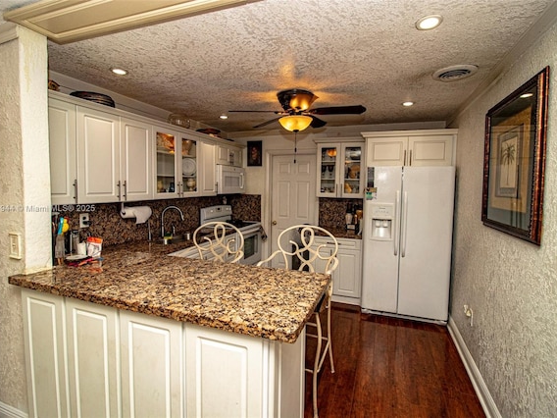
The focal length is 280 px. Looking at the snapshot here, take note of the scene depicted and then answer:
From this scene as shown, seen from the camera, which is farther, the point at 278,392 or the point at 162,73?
the point at 162,73

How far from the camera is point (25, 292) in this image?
1.63 metres

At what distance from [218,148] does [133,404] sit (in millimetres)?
3072

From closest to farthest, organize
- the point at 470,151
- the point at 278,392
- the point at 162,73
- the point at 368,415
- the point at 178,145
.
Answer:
the point at 278,392, the point at 368,415, the point at 162,73, the point at 470,151, the point at 178,145

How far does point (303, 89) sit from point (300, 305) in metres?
1.96

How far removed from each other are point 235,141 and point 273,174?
2.66 ft

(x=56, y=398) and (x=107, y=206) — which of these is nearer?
(x=56, y=398)

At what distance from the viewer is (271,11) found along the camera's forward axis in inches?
55.6

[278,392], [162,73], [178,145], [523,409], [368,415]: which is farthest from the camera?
[178,145]

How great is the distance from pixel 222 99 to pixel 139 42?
1.17 m

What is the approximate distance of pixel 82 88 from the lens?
98.1 inches

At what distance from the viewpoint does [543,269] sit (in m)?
1.35

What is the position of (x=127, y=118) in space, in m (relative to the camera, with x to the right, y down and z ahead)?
(-1.33, -0.80, 2.55)

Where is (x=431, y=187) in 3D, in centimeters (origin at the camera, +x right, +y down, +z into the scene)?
(168, -23, 309)

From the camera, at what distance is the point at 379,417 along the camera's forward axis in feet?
6.11

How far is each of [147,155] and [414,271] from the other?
3.08m

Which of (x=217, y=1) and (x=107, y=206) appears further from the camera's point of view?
(x=107, y=206)

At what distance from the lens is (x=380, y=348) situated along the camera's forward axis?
8.75 ft

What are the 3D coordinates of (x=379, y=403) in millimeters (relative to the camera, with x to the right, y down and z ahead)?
(711, 1362, 1981)

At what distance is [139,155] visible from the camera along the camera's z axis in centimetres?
270

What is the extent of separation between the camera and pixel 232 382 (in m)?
1.17

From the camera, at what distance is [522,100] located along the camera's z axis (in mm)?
1588

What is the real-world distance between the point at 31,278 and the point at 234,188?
2908 mm
